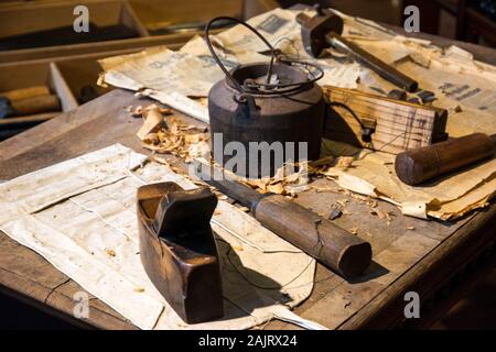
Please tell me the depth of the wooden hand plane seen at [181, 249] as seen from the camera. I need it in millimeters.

roughly 1152 millimeters

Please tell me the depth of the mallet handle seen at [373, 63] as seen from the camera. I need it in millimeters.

roughly 1629 millimeters

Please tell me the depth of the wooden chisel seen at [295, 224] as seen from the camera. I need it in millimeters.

roughly 1256 millimeters

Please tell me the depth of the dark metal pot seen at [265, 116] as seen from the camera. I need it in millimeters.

roughly 1357 millimeters

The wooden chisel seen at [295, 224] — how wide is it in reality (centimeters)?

roughly 4.1 centimeters

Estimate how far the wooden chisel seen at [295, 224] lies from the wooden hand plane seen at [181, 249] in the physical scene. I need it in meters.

roughly 0.166 meters

